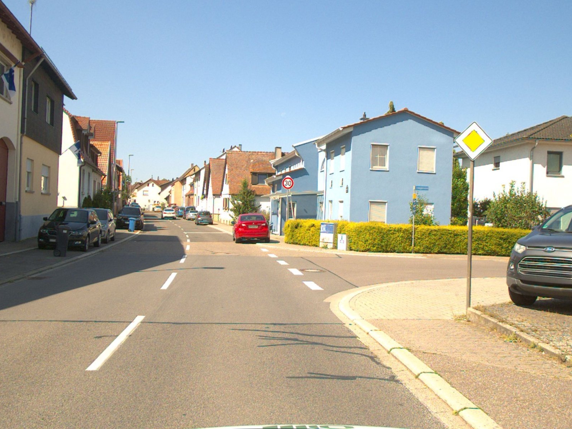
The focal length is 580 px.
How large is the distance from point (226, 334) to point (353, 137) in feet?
75.0

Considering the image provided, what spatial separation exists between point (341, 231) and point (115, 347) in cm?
1942

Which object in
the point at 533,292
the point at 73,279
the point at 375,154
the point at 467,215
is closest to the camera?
the point at 533,292

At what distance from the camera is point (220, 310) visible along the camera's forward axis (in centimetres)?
923

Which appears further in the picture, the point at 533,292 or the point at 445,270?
the point at 445,270

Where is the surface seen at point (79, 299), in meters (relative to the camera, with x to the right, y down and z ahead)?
(-3.60, 1.41, 10.02)

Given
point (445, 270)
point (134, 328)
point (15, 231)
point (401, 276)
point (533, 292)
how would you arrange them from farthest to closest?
point (15, 231) → point (445, 270) → point (401, 276) → point (533, 292) → point (134, 328)

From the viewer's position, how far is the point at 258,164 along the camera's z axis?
205ft

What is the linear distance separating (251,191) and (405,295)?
4958 cm

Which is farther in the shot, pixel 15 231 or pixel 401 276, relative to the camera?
pixel 15 231

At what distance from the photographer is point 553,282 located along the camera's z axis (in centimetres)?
825

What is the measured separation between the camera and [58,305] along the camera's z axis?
30.8ft

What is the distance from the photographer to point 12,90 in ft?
62.0

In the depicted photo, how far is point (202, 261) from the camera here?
1813 cm

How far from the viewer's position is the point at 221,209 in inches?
2633

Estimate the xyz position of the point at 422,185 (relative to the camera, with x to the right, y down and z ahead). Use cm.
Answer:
(701, -141, 2987)

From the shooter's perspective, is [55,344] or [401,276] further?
[401,276]

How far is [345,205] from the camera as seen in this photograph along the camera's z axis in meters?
30.2

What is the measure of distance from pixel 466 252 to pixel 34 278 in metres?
17.7

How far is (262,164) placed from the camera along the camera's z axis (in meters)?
62.6

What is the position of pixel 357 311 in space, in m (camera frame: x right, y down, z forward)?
(1.12, 1.46, 9.13)

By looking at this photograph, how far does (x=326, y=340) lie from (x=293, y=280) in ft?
22.1

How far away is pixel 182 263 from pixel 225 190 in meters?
47.6
